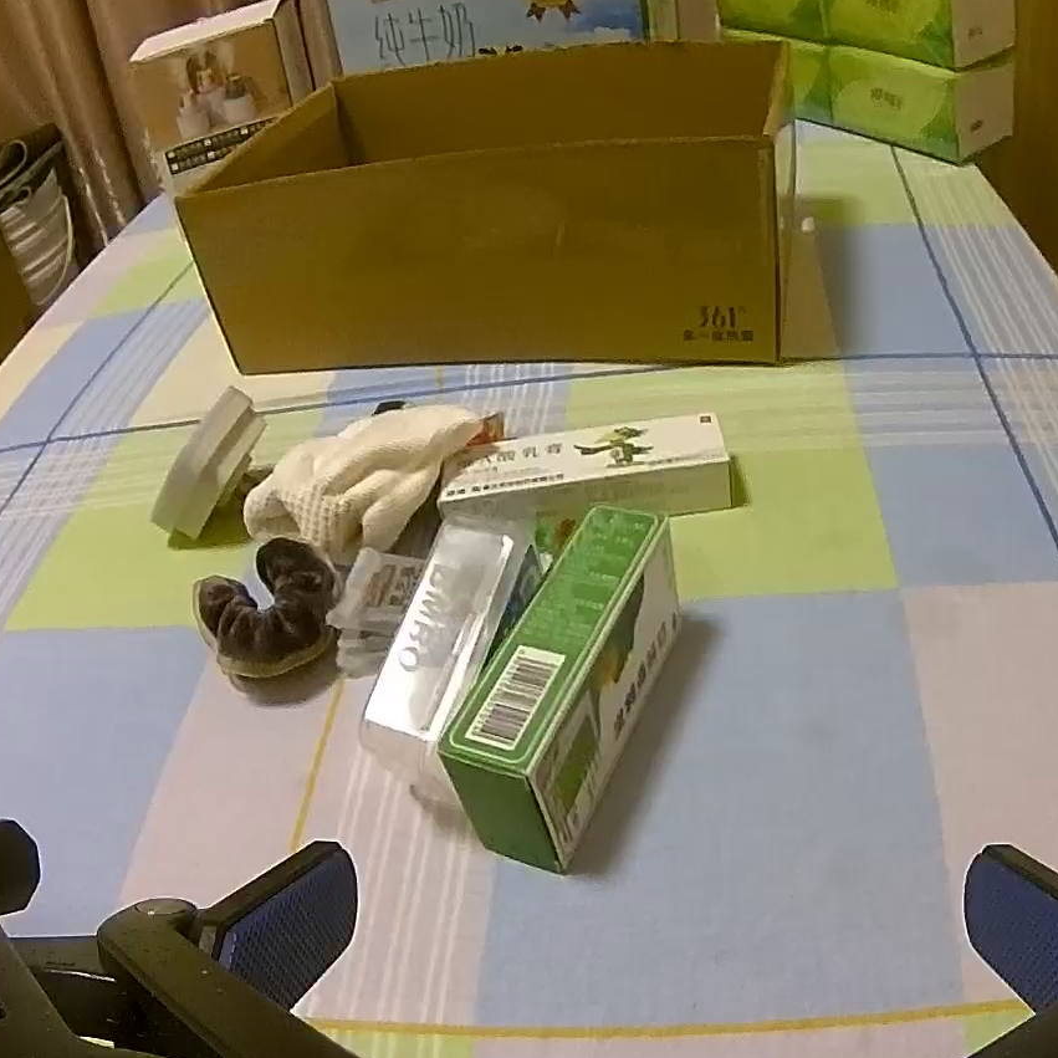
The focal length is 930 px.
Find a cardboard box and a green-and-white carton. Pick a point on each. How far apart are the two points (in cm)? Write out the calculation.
Cardboard box: at (556, 203), depth ≈ 42.2 cm
Green-and-white carton: at (536, 742), depth ≈ 27.7 cm
Difference in the image plane ≈ 24.4 cm
Depth difference = 42.2 − 27.7 = 14.5 cm
Total distance = √(difference in the image plane² + depth difference²) = √(24.4² + 14.5²) = 28.4 cm
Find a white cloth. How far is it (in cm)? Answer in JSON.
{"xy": [349, 490], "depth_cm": 37.2}
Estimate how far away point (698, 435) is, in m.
0.406
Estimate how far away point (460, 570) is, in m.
0.316
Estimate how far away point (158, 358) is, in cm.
56.9
